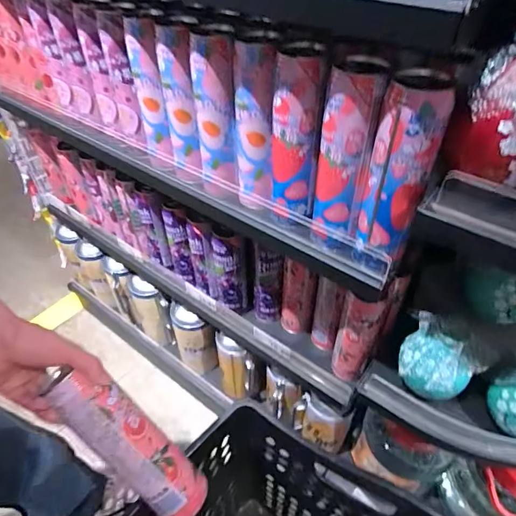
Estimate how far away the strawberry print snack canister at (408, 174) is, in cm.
43.3
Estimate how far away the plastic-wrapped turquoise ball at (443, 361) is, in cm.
59.1
